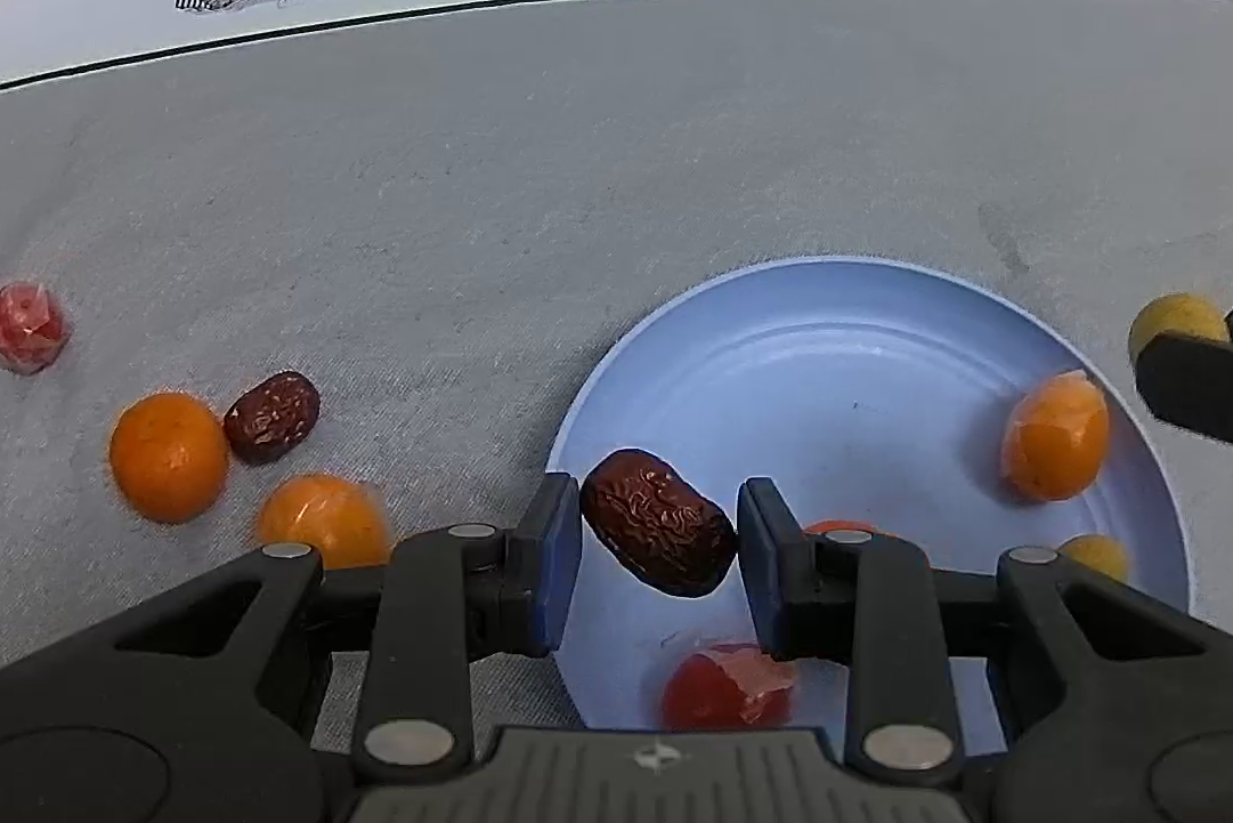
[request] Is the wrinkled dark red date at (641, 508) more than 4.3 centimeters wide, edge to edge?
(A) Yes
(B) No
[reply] B
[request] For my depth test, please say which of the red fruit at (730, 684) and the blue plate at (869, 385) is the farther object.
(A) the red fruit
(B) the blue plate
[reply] B
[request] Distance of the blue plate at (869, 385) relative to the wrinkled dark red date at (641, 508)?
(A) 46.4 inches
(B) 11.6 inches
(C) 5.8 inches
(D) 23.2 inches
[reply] C
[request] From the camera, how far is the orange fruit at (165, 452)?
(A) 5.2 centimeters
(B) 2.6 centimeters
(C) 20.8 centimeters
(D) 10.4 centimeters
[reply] C
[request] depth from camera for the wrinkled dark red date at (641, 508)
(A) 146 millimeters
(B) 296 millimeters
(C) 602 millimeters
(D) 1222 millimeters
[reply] A
